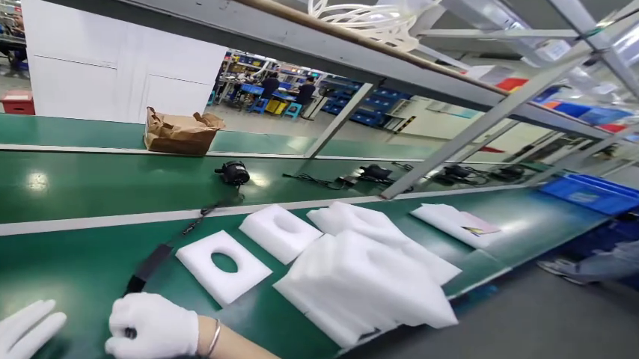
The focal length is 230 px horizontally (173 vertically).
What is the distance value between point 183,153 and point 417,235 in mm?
979

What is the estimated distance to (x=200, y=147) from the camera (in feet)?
2.942

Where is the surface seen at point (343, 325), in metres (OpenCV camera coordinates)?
(0.035, 0.341, 0.510)

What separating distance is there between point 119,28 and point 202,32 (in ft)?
3.946

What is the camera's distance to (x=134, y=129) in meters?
1.011

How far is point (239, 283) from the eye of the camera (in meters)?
0.448

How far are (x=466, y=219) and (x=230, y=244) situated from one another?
1.265 meters

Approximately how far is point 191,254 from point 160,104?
68.61 inches

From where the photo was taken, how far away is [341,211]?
0.844m

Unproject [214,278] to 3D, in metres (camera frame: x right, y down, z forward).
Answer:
(-0.173, 0.254, 0.426)

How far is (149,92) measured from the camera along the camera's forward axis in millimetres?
1453

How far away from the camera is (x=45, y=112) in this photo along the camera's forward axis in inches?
38.74

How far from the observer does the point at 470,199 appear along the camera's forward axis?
2227 mm

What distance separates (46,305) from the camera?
0.161 m

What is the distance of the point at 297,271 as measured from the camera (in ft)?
1.714

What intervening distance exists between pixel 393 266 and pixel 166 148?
0.786m

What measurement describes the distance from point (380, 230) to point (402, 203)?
0.631m

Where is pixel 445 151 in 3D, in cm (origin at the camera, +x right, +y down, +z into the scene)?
(42.8, -15.0, 134.2)
